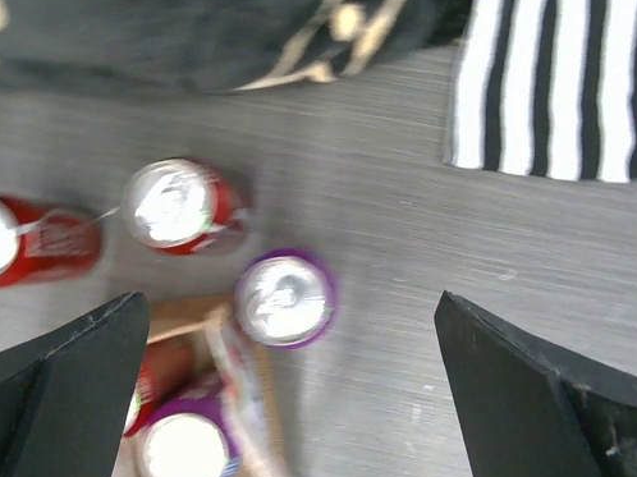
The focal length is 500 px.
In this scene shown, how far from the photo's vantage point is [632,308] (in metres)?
0.41

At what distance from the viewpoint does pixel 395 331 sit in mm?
417

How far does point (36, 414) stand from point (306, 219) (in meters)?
0.34

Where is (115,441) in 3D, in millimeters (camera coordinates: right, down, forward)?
(-51, 52, 124)

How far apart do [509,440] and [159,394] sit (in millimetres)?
278

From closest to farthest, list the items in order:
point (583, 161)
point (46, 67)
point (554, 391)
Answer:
point (554, 391) < point (46, 67) < point (583, 161)

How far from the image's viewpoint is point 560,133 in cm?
40.5

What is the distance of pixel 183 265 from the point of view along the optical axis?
425mm

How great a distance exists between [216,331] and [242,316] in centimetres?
3.7

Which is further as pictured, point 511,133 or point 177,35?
point 511,133

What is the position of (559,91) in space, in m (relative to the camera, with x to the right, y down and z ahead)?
(0.192, -0.118, 0.408)

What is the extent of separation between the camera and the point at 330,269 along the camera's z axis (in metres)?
0.42

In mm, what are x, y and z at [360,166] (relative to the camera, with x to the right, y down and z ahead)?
(34, -60, 422)

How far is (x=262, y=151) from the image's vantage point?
42.6 centimetres

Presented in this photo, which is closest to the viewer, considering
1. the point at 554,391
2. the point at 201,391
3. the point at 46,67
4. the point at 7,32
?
the point at 554,391

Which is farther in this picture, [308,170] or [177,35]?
[308,170]

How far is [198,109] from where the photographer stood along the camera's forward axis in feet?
1.41

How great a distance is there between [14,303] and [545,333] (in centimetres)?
45.3

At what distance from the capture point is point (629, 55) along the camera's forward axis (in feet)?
1.34

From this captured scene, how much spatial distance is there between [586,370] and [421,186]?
339mm

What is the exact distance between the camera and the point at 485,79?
0.41m

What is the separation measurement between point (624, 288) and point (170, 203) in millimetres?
359
